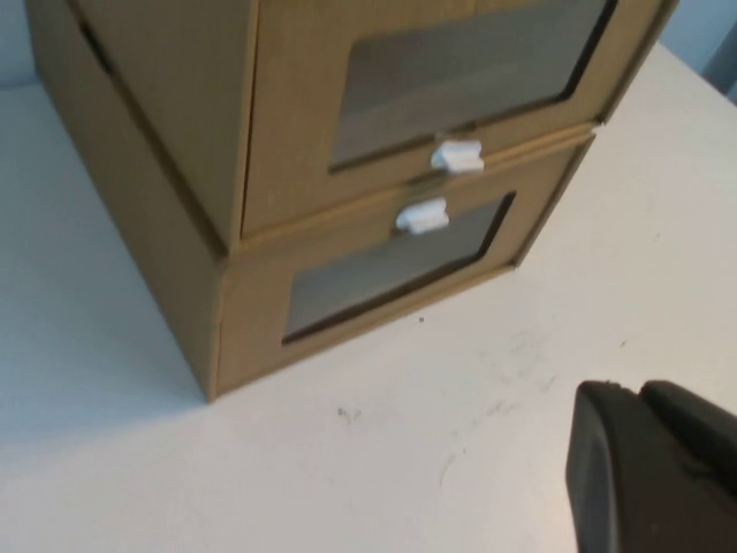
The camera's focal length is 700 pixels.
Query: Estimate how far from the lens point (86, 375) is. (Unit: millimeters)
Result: 436 mm
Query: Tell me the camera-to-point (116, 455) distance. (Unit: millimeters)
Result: 411 mm
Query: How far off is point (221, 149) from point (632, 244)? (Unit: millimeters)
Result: 438 mm
